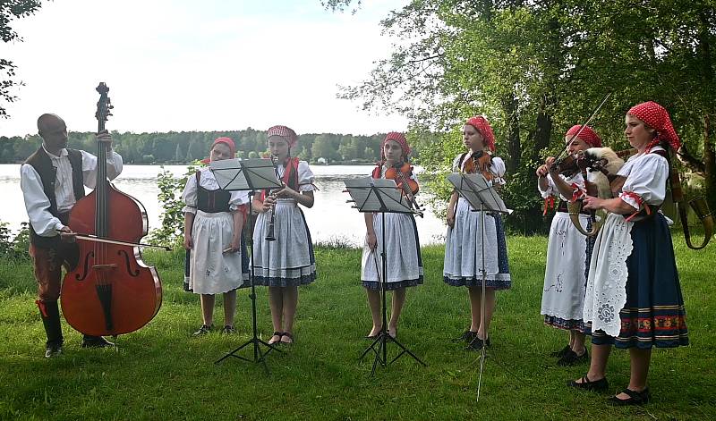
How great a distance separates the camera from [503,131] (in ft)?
46.9

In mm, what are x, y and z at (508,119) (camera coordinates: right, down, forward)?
(3314, -2006, 13578)

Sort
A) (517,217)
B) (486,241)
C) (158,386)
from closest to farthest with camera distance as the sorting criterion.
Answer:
(158,386), (486,241), (517,217)

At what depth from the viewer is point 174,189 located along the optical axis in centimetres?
1047

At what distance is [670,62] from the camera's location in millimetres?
11055

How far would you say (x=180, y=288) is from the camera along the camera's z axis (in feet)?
23.7

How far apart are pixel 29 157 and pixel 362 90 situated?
14374 mm

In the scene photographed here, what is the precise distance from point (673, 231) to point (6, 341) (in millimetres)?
12193

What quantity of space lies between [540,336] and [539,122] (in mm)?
9824

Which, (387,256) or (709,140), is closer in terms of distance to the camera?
(387,256)

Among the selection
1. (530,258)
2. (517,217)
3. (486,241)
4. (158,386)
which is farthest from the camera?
(517,217)

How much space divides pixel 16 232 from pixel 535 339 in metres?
8.46

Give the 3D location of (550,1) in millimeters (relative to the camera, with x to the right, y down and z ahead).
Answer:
(3972, -4313, 12727)

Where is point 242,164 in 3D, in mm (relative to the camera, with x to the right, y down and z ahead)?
(-760, -308, 4086)

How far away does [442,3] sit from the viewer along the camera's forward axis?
15.3 metres

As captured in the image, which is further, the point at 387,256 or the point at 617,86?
the point at 617,86

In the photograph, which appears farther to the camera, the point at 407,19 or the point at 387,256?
the point at 407,19

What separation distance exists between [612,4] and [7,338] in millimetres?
10587

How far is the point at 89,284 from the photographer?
4.32 meters

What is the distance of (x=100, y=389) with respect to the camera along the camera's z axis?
157 inches

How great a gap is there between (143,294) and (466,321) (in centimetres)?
287

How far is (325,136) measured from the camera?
16.6 m

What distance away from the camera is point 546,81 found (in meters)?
11.9
